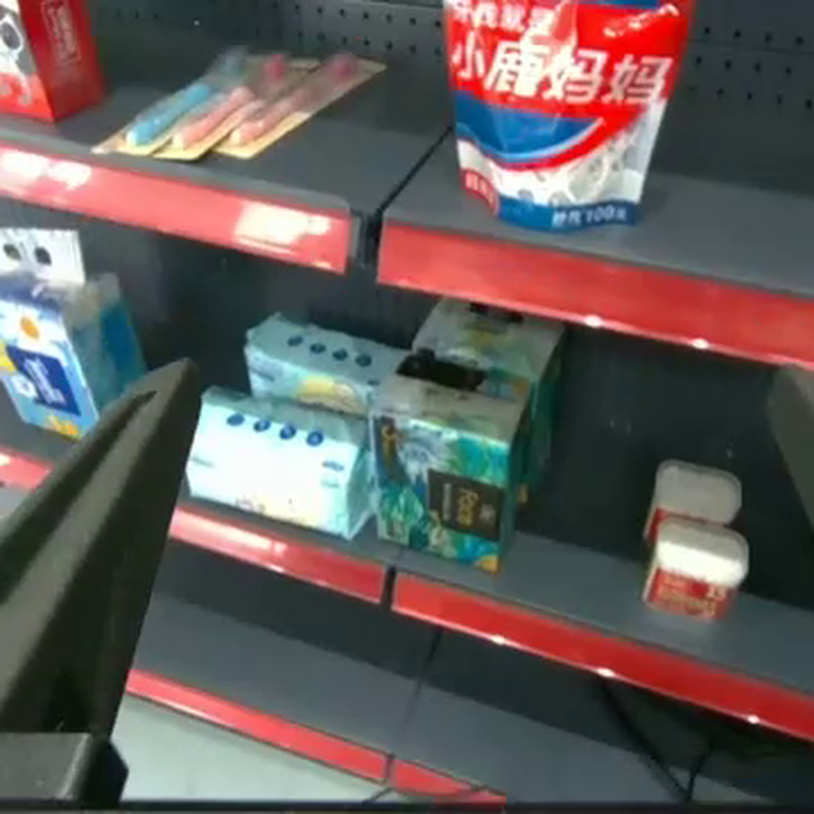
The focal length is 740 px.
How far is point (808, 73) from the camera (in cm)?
62.0
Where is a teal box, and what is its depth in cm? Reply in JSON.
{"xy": [55, 324], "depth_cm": 80.7}
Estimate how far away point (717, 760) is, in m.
1.01
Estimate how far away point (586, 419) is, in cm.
88.1
